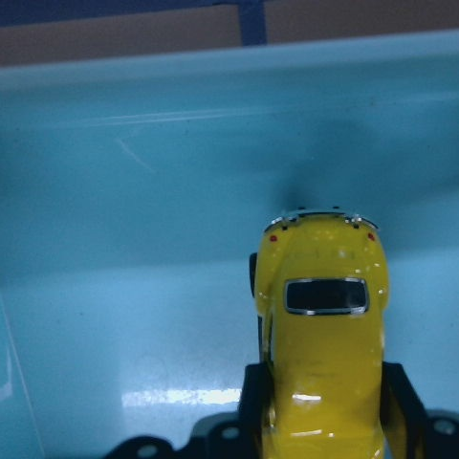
In the eye-in-hand camera, the up/down gap between the gripper's aim and the yellow beetle car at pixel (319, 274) is 45 mm up.
The yellow beetle car is at a depth of 141 mm.
